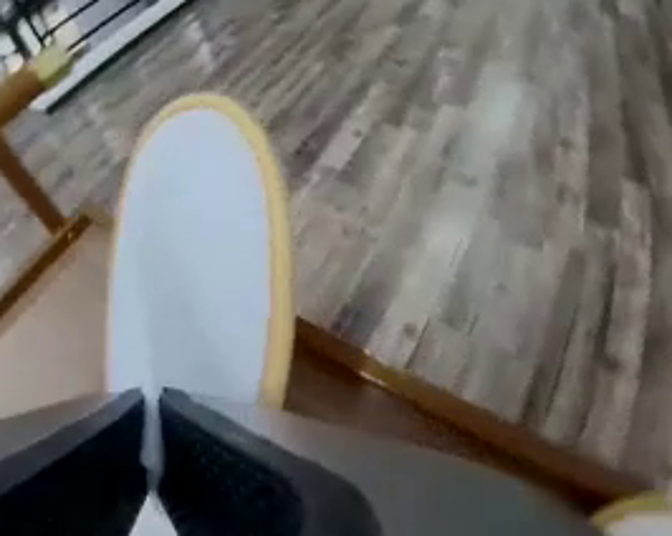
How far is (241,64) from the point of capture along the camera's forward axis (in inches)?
67.38

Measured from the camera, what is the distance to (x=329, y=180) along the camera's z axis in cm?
121.2

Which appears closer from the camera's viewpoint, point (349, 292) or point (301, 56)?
point (349, 292)

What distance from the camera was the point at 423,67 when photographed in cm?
151.2

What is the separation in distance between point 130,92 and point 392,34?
1.397 meters

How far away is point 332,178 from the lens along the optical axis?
1218 mm

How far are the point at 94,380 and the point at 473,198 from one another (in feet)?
3.605

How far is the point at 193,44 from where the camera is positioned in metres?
1.953

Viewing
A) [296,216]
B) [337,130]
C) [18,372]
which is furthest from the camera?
[337,130]

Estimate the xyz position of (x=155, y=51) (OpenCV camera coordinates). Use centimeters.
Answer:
(-104.2, -138.2, 199.5)

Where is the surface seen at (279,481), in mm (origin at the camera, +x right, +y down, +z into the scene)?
(-9, 48, 84)

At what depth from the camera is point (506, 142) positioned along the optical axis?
1238mm

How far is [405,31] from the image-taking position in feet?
5.548

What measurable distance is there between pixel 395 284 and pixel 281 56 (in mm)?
1297

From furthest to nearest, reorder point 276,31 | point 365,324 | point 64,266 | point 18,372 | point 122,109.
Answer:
1. point 276,31
2. point 122,109
3. point 365,324
4. point 64,266
5. point 18,372

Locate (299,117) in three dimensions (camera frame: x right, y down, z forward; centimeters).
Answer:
(-11.1, -56.1, 140.9)

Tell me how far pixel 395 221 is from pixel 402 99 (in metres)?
0.563

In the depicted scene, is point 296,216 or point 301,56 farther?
point 301,56

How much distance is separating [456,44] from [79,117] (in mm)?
1934

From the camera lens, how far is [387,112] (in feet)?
4.502

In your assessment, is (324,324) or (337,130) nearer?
(324,324)

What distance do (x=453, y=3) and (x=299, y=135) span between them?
1224mm

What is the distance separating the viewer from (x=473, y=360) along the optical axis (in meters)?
0.891
